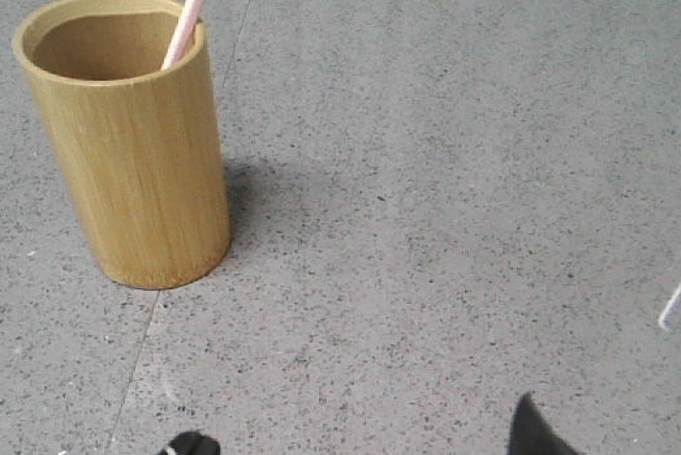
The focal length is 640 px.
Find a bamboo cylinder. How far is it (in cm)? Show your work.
Position in the image: (130, 124)
Endpoints: (54, 151), (216, 131)
Size in pixels = √((216 − 54)² + (151 − 131)²) = 163 px
True size ≈ 7.4 cm
Distance = focal length × true size ÷ size in pixels = 640 × 7.4 ÷ 163 = 29.1 cm
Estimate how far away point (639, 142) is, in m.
0.46
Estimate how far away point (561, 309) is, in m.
0.36
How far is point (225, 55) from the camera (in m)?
0.52
